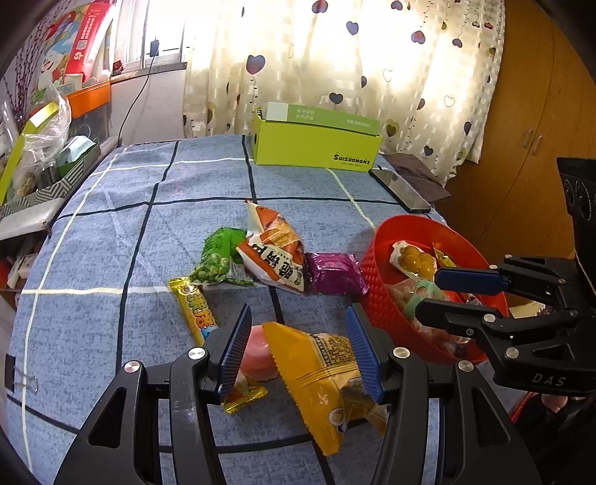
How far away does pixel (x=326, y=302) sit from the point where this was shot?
Approximately 23.4 cm.

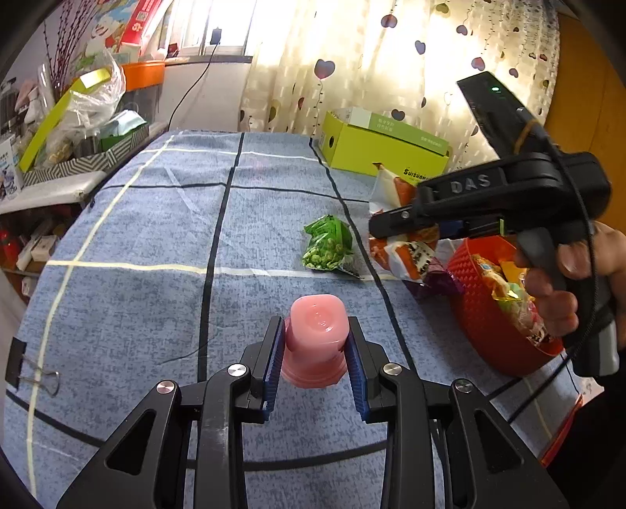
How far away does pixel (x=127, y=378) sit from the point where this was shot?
Approximately 11.5 cm.

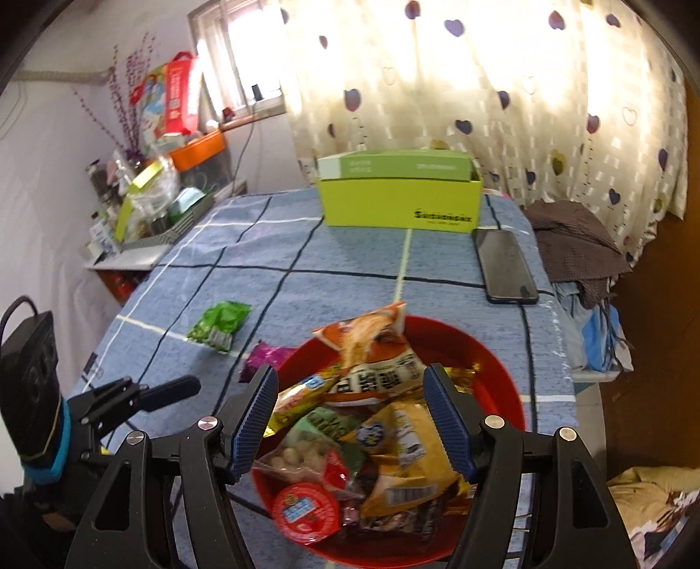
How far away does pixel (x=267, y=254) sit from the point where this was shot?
Approximately 44.5 cm.

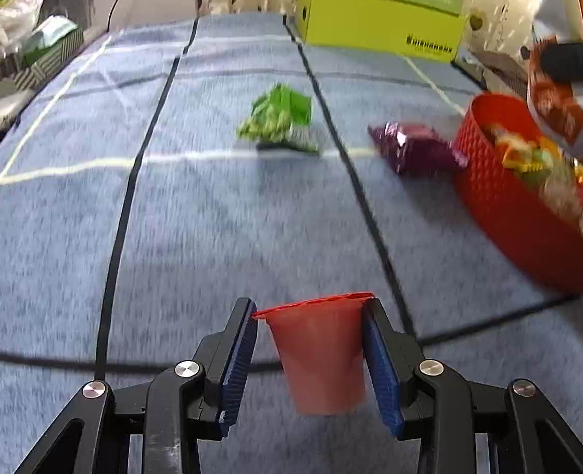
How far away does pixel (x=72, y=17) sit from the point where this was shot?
Approximately 48.0 cm.

